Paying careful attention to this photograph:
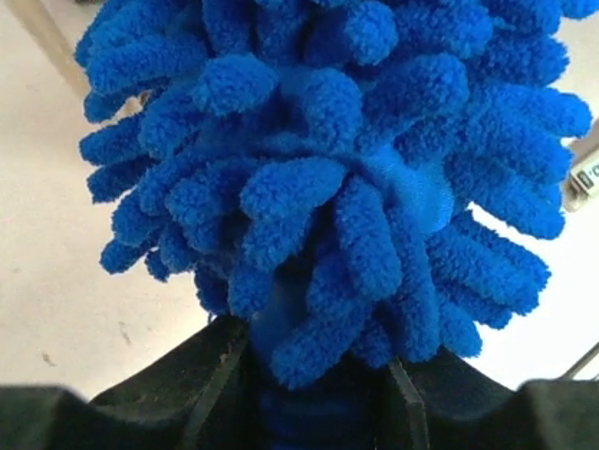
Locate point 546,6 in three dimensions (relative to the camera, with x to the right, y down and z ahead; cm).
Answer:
(3.8, -3.4, 8.6)

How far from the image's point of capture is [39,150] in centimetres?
44.4

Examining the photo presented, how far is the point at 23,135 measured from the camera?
447 mm

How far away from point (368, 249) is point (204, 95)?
0.112 ft

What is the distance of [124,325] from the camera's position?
407 mm

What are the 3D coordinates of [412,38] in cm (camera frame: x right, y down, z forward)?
(1.7, -2.9, 8.5)

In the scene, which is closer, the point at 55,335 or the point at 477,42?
the point at 477,42

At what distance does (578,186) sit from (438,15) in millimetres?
369

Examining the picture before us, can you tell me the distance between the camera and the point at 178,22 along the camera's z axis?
0.099m

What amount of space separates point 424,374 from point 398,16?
0.055 m

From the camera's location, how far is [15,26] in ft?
1.552

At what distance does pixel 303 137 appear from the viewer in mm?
91

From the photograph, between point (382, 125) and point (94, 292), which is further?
point (94, 292)

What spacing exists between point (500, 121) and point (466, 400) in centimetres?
4.5

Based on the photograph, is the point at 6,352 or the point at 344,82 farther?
the point at 6,352

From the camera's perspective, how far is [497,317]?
0.101m

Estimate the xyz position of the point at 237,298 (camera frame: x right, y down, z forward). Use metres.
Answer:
(-0.011, 0.013, 0.099)

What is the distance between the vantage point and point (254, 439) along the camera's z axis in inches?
4.06

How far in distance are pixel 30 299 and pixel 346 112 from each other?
0.391 metres

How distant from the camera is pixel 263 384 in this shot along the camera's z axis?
10.1 cm
